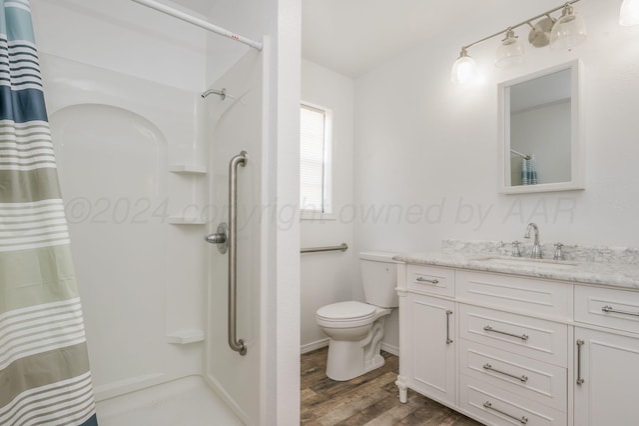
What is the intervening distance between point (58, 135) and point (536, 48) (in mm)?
2646

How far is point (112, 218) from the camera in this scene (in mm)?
1697

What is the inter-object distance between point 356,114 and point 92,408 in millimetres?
2698

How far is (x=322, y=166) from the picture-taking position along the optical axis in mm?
2758

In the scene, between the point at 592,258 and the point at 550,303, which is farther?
the point at 592,258

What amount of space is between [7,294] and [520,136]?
2.45m

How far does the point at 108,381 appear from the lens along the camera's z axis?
1629 mm

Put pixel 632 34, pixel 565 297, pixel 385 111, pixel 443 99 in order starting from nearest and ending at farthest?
pixel 565 297
pixel 632 34
pixel 443 99
pixel 385 111

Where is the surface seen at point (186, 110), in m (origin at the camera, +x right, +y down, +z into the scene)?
(-0.83, -0.64, 1.90)

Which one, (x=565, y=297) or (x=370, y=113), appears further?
(x=370, y=113)

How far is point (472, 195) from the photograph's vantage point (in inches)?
81.1

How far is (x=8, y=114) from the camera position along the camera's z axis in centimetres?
98

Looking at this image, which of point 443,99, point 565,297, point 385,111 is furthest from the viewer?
point 385,111

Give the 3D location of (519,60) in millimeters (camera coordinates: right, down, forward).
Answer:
(1153, -877, 1766)

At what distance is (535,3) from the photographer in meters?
1.77

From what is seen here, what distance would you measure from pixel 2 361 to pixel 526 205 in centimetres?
241

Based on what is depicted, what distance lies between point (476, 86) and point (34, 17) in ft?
8.21

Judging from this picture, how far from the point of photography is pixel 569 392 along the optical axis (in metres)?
1.22

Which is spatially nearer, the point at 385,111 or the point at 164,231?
the point at 164,231

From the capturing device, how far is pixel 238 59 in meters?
1.60

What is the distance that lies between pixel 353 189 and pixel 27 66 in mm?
2299

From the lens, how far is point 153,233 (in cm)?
182

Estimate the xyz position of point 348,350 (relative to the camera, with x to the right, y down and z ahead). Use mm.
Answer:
(201, 936, 2090)
